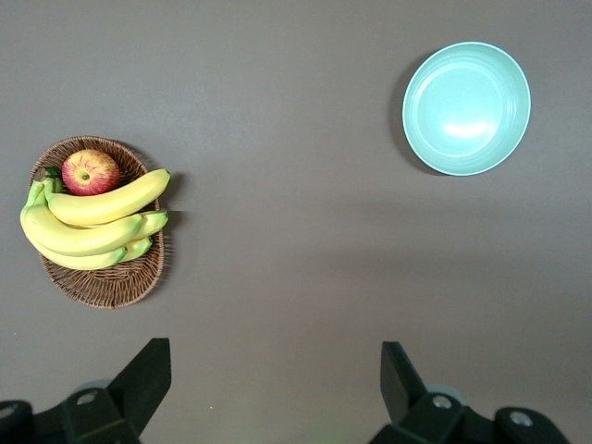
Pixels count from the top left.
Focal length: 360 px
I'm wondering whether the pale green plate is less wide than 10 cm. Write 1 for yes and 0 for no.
0

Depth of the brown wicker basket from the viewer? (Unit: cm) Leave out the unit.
60.3

